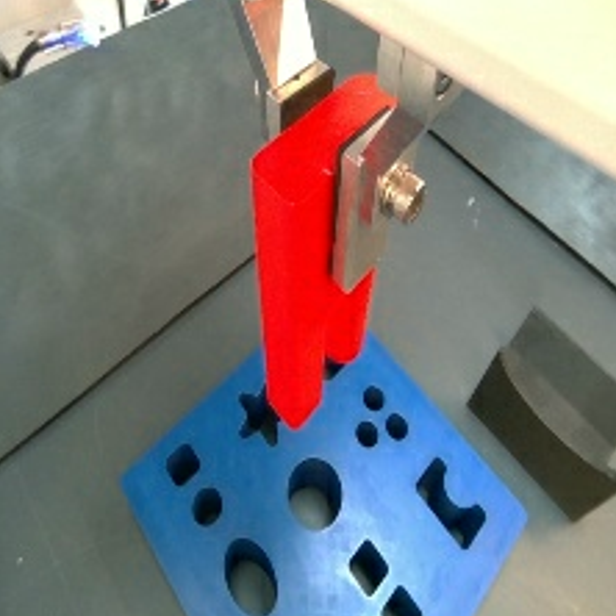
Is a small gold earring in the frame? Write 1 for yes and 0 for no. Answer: 0
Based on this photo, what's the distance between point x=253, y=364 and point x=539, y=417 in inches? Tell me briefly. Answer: Measured in 3D, the distance from point x=253, y=364 to point x=539, y=417 is 9.8 in.
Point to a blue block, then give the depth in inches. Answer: x=190, y=531, 12.4 in
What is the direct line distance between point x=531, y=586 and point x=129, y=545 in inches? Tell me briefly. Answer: In the real scene, point x=531, y=586 and point x=129, y=545 are separated by 13.3 in, point to point.
